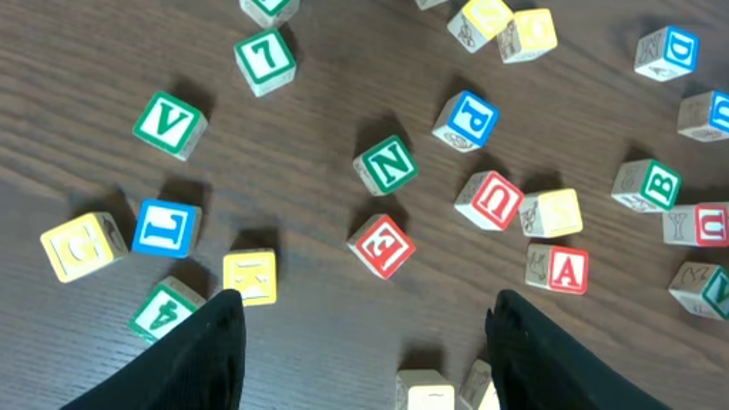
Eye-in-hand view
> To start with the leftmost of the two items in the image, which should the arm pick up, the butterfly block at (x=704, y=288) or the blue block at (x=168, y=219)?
the blue block
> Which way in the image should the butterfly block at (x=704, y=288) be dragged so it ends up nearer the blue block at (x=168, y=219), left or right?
left
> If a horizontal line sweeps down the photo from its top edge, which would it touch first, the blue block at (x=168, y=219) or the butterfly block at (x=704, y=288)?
the blue block
